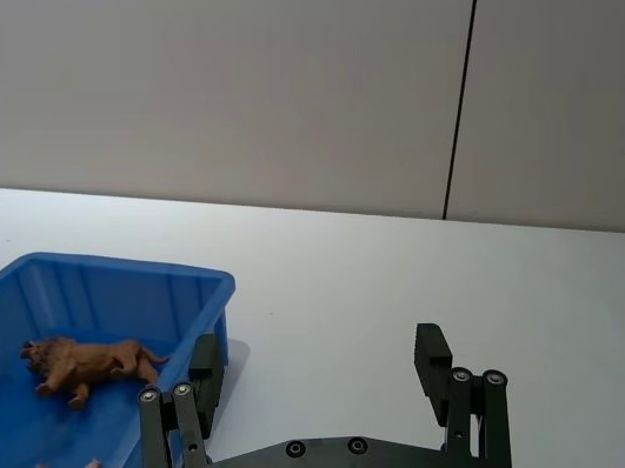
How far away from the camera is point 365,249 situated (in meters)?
0.52

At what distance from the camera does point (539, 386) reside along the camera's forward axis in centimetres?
34.3

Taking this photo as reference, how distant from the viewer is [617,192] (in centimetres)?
53.8

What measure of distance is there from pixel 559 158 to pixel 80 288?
513 millimetres

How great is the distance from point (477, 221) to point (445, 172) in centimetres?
7.9

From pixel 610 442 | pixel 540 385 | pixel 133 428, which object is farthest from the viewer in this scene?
pixel 540 385

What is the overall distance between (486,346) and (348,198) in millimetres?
275

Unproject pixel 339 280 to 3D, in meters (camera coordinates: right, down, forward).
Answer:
(0.027, 0.046, 0.465)

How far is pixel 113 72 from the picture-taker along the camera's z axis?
1.855 ft

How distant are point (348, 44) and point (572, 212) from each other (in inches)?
13.11

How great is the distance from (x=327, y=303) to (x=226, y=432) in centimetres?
15.8

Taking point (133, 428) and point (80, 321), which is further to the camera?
point (80, 321)

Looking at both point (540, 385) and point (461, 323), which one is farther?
point (461, 323)

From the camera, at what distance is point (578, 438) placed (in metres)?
0.30

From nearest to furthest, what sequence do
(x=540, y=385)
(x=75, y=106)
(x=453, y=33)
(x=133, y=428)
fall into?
1. (x=133, y=428)
2. (x=540, y=385)
3. (x=453, y=33)
4. (x=75, y=106)

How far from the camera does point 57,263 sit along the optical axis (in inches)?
14.19

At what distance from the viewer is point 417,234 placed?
551 mm

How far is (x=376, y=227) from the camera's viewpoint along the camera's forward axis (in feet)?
1.86

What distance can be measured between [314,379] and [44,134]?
0.52 meters

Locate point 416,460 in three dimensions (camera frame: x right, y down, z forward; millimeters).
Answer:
(24, 53, 109)

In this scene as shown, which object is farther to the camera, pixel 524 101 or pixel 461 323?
pixel 524 101

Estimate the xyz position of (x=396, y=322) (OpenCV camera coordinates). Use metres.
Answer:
(0.073, 0.078, 0.408)

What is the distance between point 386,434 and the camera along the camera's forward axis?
0.31 meters
